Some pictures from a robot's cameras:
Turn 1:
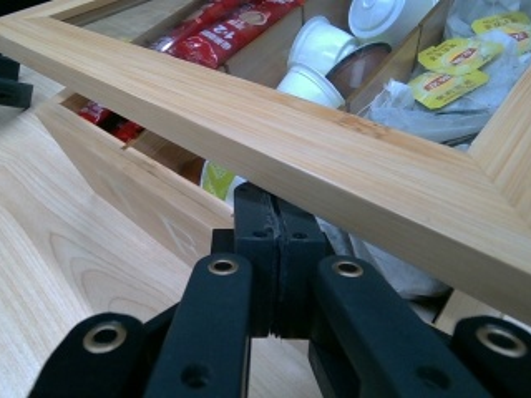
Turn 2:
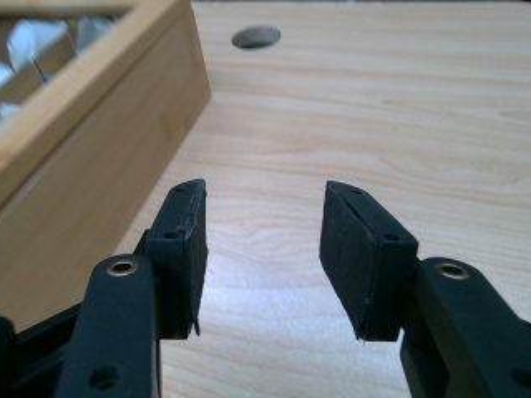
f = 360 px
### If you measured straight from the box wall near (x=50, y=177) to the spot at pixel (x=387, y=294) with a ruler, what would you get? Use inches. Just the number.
5.7

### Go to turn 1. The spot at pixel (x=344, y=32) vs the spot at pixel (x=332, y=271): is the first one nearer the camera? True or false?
false

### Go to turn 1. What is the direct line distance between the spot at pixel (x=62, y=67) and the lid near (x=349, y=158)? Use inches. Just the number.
5.5

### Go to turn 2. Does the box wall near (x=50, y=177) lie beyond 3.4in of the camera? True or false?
true

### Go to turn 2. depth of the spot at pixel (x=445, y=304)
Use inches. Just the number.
2.5

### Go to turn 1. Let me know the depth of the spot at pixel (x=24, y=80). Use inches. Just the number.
14.8

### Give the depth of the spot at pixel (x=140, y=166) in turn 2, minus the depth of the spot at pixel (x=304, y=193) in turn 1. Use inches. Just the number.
5.2

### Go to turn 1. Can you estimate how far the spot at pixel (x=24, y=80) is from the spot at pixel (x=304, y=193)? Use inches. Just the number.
16.6

